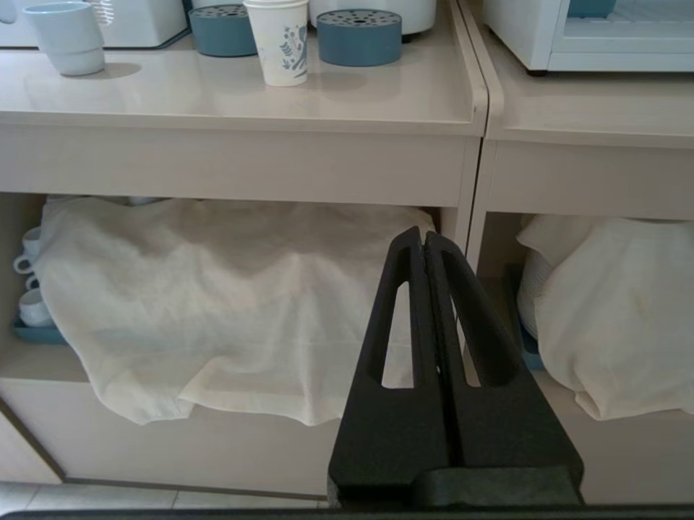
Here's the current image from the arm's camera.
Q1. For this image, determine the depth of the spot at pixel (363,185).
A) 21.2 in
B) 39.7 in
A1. A)

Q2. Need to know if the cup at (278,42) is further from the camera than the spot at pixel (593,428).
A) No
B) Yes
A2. A)

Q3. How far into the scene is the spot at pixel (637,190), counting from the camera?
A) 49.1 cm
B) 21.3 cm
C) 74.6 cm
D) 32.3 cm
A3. A)

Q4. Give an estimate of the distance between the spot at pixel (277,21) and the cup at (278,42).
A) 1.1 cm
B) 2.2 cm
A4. B)

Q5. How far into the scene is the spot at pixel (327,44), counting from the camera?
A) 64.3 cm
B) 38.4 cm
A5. A)

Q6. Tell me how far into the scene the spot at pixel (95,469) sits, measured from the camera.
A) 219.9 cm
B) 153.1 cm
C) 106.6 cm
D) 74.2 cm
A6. C)

